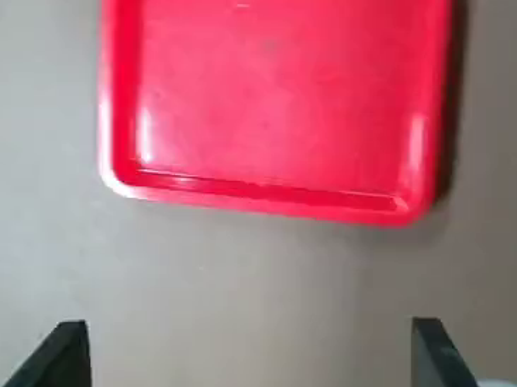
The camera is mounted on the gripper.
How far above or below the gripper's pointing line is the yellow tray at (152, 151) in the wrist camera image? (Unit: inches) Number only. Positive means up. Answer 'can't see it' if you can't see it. can't see it
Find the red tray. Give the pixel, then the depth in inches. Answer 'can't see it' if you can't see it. (276, 74), 21.5 inches
